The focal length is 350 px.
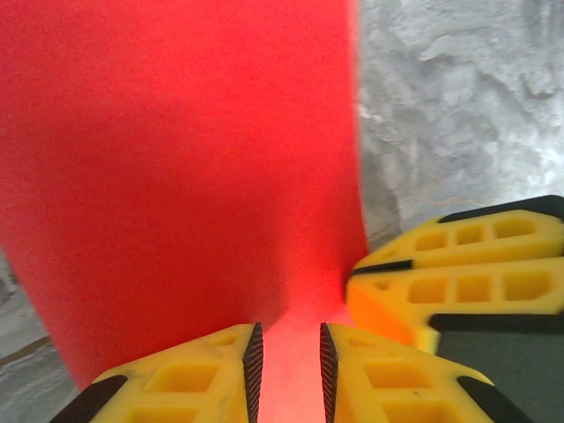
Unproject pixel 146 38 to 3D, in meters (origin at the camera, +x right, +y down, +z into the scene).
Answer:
(-0.029, -0.036, 0.071)

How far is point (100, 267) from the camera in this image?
0.070 meters

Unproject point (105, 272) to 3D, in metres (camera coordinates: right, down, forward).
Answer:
(-0.037, 0.012, 0.071)

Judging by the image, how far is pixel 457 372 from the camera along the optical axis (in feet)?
0.207

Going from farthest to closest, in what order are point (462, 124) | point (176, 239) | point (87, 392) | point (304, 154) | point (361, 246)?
point (462, 124), point (361, 246), point (304, 154), point (176, 239), point (87, 392)

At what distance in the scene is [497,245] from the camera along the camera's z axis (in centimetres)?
9.8

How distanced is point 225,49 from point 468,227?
9.1cm

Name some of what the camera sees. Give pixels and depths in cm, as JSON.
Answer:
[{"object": "red paper", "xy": [176, 159], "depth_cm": 7.6}]

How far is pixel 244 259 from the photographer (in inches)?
3.58

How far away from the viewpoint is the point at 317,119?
0.101m

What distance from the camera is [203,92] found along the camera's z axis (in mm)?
79

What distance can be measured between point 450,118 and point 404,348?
0.103 meters

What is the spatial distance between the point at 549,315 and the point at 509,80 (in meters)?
0.130

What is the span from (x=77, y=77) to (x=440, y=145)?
0.410 feet

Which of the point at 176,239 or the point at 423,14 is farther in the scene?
the point at 423,14

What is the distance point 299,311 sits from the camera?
0.109 m

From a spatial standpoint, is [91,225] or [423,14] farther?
[423,14]

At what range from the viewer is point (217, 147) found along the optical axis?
0.082 meters
